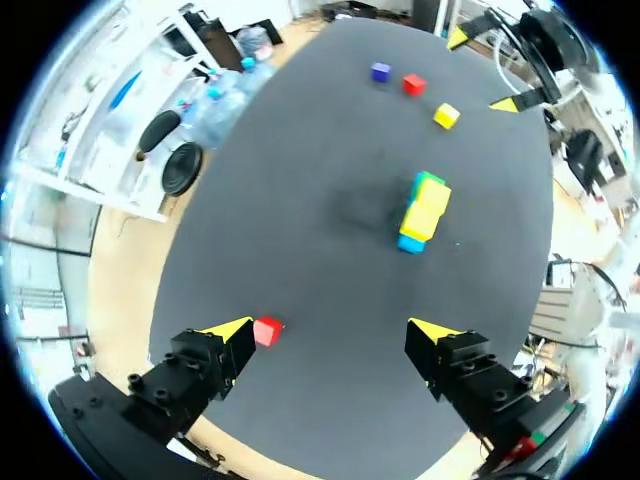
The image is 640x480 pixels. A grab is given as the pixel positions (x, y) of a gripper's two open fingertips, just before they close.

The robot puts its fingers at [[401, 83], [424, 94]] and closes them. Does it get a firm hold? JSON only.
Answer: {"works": true}

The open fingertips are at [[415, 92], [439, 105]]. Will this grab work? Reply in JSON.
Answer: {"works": false, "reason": "finger_hits_object"}

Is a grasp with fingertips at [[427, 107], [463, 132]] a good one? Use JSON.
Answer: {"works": true}

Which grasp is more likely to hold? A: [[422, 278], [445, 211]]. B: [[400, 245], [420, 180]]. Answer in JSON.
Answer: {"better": "B", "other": "finger_hits_object"}

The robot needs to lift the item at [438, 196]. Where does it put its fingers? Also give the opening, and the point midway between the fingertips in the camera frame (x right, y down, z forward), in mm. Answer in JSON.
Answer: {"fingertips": [[398, 204], [440, 226]], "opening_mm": 56, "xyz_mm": [104, -33, 223]}

